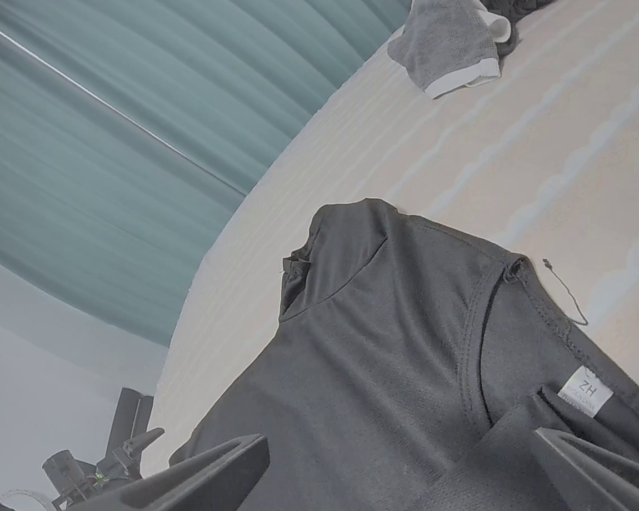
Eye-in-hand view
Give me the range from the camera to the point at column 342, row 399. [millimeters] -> 200 mm
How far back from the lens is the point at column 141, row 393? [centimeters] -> 206 cm
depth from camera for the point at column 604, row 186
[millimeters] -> 117 mm
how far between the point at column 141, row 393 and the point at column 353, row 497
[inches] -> 102 in
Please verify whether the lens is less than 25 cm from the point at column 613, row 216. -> Yes
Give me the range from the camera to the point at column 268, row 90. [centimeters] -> 142 cm
